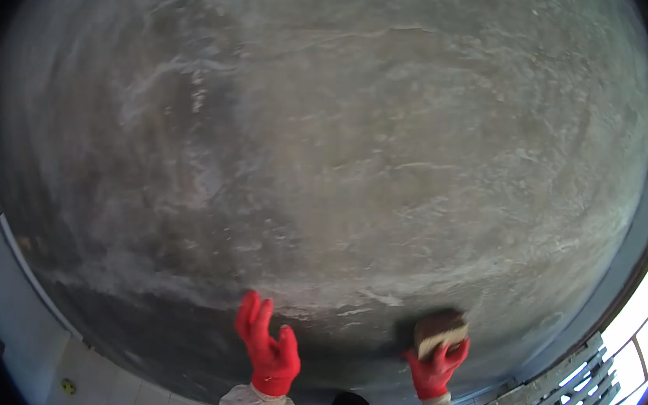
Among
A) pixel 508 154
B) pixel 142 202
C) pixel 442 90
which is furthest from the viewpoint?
pixel 142 202

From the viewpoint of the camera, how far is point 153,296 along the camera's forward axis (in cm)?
35.3

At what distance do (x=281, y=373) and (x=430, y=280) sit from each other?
0.835 ft

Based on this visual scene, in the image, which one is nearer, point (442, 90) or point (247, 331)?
point (442, 90)

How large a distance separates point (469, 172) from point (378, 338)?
342 millimetres

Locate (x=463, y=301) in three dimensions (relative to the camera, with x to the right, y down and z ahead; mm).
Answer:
(245, 177, 343)

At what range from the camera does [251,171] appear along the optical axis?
23.0 cm

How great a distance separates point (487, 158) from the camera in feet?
0.71

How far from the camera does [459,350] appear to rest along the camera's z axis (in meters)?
0.34

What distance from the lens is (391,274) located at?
11.95 inches

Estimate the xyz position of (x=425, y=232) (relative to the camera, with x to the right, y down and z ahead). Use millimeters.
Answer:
(121, 36, 267)

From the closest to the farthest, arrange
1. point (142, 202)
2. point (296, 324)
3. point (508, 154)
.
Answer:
point (508, 154), point (142, 202), point (296, 324)

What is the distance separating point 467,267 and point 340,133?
0.27m

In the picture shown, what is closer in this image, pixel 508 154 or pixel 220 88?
pixel 220 88

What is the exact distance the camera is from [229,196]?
0.24 metres

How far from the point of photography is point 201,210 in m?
0.25

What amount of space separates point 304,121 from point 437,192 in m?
0.16

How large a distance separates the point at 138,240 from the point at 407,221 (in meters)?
0.38

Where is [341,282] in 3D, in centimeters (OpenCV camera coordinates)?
(2.4, 10.7, 30.9)

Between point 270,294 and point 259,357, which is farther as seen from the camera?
point 270,294

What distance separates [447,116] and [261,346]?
1.130ft

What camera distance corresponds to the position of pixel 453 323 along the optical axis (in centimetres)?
32.0

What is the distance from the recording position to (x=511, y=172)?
22.2 centimetres
